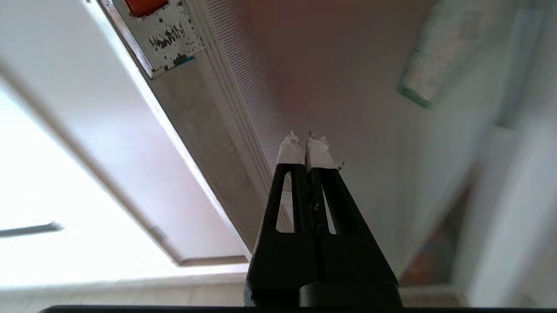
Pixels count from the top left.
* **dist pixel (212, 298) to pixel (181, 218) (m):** 0.59
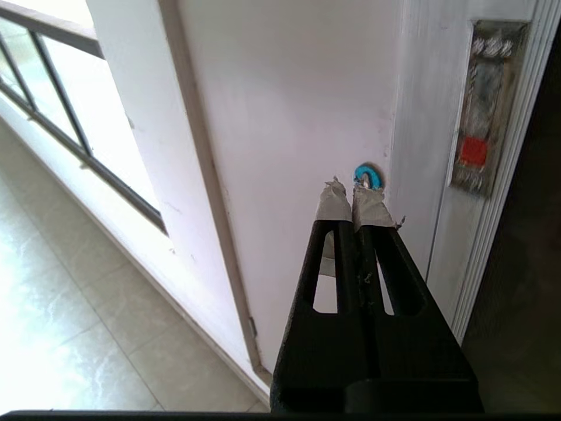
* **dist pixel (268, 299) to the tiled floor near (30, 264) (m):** 2.03
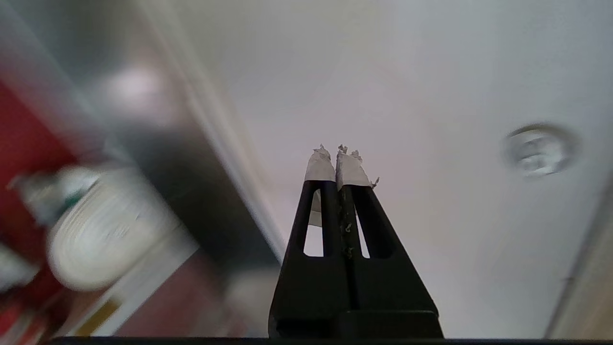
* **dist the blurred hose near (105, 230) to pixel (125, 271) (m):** 0.11
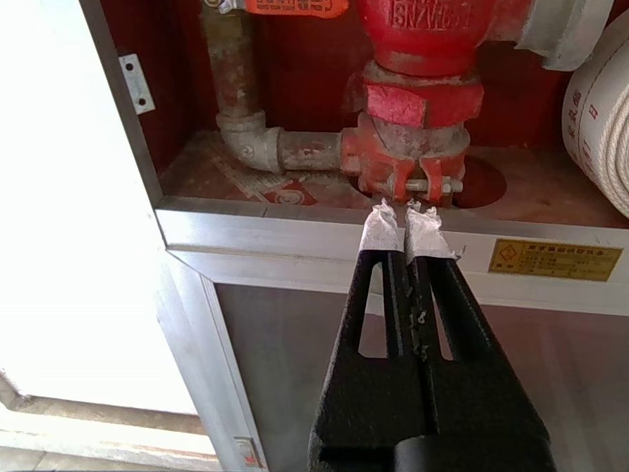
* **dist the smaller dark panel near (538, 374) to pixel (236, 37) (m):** 0.40
